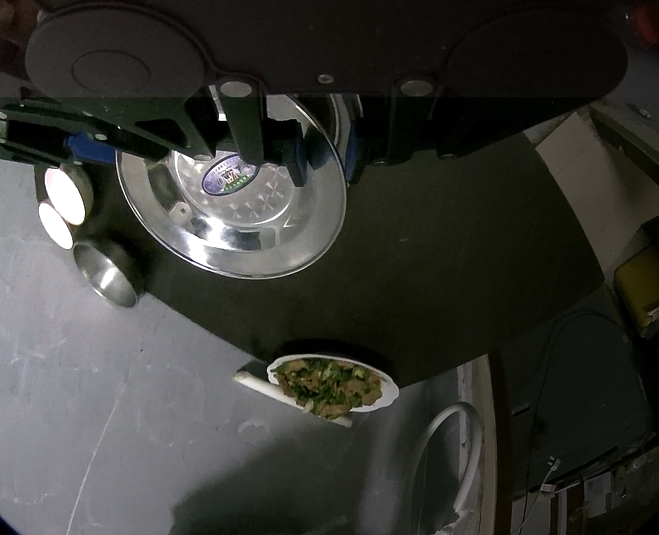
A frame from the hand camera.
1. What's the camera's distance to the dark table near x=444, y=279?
Around 29.7 centimetres.
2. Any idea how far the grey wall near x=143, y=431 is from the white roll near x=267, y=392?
About 20.8 centimetres.
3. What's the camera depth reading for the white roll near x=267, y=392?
Roughly 45.1 centimetres from the viewpoint.
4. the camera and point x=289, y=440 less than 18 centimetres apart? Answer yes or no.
no
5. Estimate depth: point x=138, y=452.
29.3 centimetres.
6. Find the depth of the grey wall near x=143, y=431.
Its depth is about 31.7 centimetres.
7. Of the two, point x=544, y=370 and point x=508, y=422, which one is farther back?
Point x=544, y=370 is the farther one.
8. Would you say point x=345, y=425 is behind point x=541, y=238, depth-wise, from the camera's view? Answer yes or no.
yes
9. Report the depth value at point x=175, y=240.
Estimated at 20.4 centimetres.
